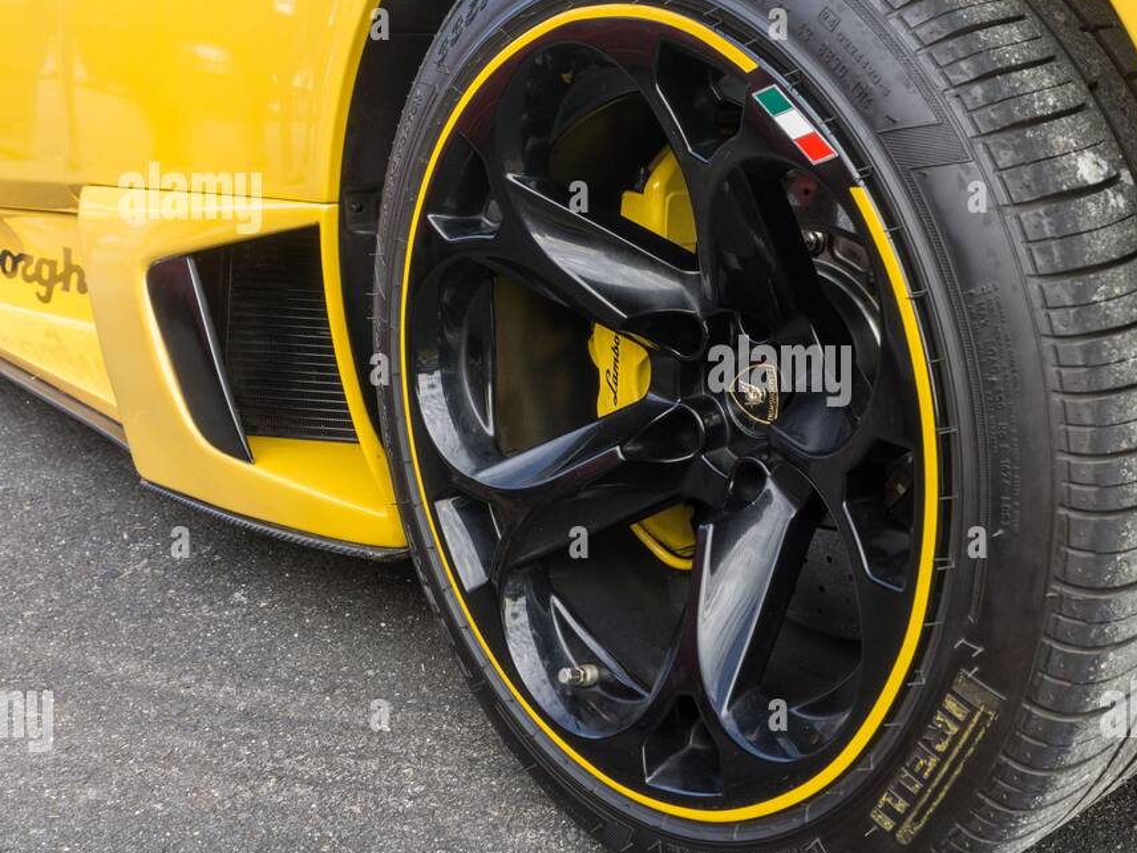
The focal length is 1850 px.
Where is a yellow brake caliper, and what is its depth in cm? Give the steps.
Position in the image: (634, 359)
Edges: (651, 165), (660, 558)
Size in pixels = √((660 - 651)² + (558 - 165)²) = 393 px
True size ≈ 29.2 cm
Depth = focal length × true size / size in pixels = 1850 × 29.2 / 393 = 137.5 cm
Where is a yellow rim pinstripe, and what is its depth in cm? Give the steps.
Position in the image: (922, 412)
Edges: (562, 17), (818, 792)
Size in pixels = √((818 - 562)² + (792 - 17)²) = 816 px
True size ≈ 46.8 cm
Depth = focal length × true size / size in pixels = 1850 × 46.8 / 816 = 106.1 cm
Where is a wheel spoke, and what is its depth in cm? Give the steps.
Position in the image: (585, 265)
Edges: (433, 217), (703, 314)
Size in pixels = √((703 - 433)² + (314 - 217)²) = 287 px
True size ≈ 19.3 cm
Depth = focal length × true size / size in pixels = 1850 × 19.3 / 287 = 124.4 cm
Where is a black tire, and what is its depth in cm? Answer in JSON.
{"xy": [1006, 346], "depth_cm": 100.4}
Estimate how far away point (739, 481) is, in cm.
118.5
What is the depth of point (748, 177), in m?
1.121
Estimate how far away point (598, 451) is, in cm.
124.1
